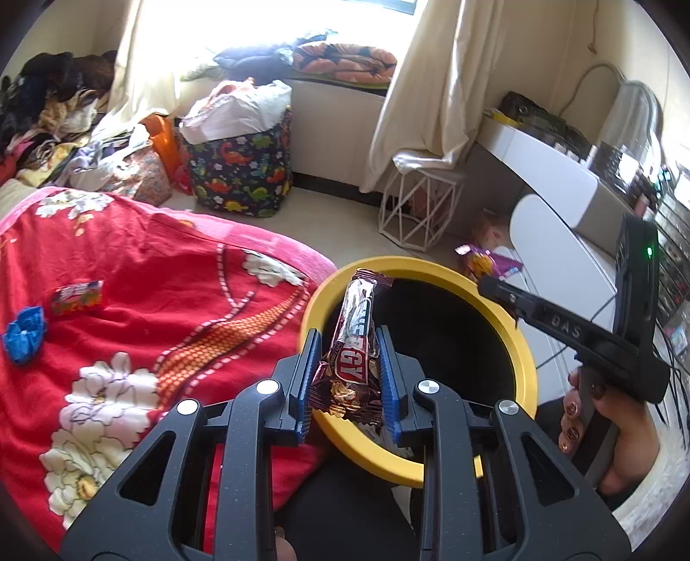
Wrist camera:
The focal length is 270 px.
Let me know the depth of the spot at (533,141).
About 24.7 inches.
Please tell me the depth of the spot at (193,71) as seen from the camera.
About 42.7 inches.
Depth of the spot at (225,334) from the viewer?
About 9.2 inches.
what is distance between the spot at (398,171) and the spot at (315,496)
About 53.4 inches.
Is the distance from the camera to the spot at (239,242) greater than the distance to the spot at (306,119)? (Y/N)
N.
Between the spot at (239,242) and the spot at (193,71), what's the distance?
About 64.9 inches.
